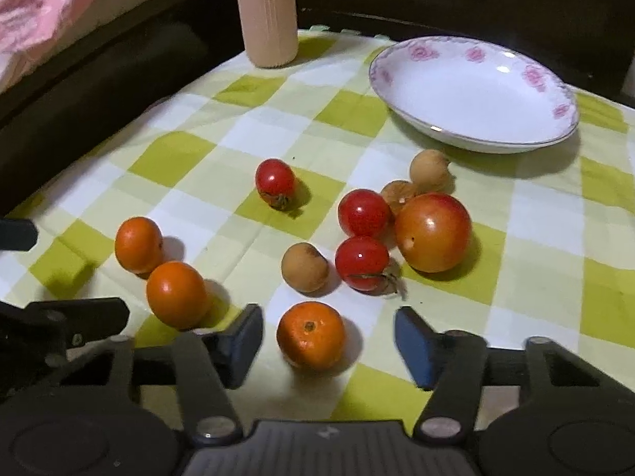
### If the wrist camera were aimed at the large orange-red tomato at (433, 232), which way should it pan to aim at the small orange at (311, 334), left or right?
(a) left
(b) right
a

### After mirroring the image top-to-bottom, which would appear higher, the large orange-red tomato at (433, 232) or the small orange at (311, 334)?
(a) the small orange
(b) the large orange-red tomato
a

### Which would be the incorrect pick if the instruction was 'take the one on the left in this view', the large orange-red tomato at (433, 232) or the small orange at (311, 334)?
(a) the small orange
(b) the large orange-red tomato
b

